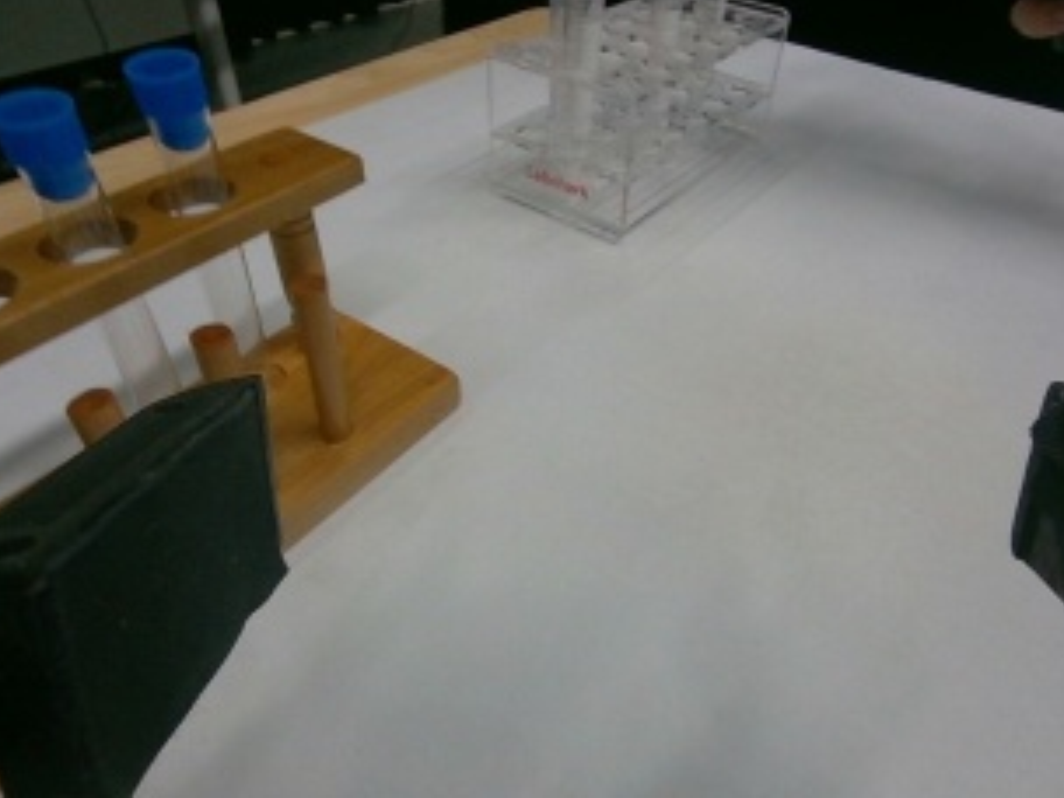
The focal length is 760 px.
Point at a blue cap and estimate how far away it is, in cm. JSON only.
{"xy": [29, 113], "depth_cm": 16.1}
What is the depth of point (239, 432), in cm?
7.9
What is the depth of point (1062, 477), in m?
0.078
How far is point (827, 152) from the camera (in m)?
0.446
